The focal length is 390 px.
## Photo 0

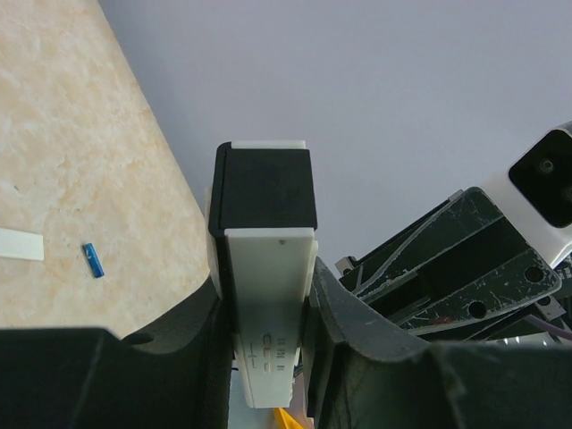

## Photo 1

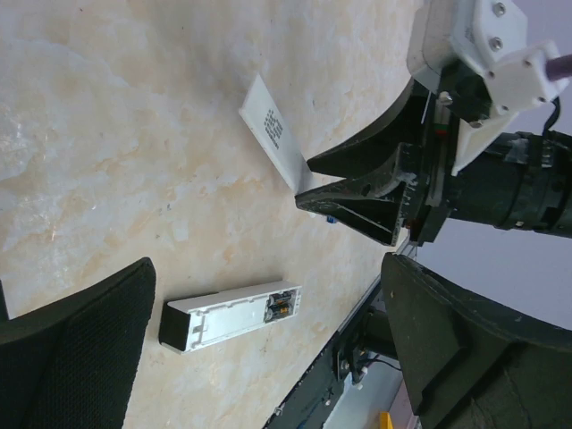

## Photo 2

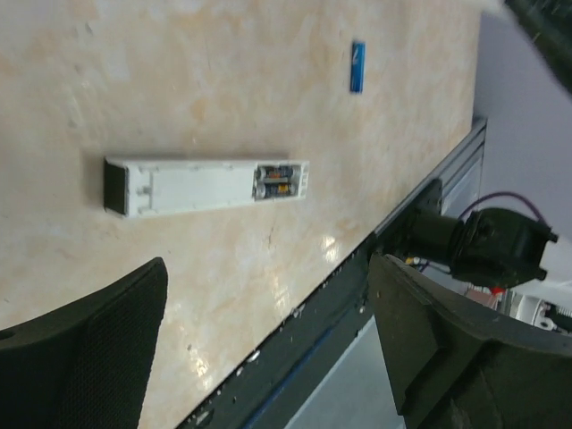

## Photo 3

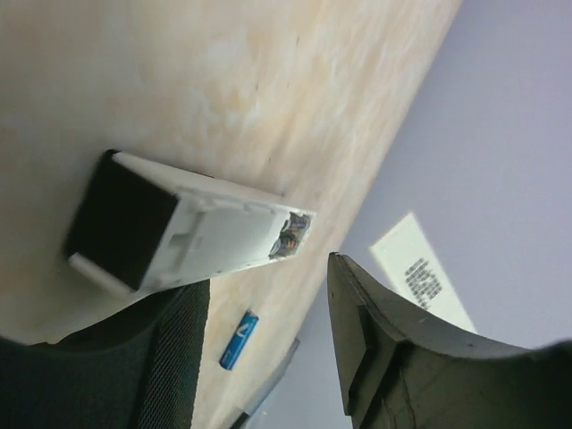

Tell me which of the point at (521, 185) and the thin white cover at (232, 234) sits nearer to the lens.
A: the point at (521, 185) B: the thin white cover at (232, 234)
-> B: the thin white cover at (232, 234)
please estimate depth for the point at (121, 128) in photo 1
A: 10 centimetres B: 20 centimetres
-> B: 20 centimetres
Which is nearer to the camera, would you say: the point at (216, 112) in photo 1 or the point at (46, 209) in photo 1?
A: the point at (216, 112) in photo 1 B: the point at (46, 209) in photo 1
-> B: the point at (46, 209) in photo 1
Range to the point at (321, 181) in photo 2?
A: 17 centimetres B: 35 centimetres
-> B: 35 centimetres
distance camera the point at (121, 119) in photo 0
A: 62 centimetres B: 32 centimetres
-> A: 62 centimetres
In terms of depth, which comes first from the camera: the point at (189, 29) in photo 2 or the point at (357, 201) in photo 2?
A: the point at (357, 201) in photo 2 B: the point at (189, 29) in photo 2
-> B: the point at (189, 29) in photo 2
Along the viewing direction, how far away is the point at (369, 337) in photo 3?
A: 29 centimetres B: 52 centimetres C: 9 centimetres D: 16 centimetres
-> C: 9 centimetres
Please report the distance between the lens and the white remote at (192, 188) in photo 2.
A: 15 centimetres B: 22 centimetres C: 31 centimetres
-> B: 22 centimetres
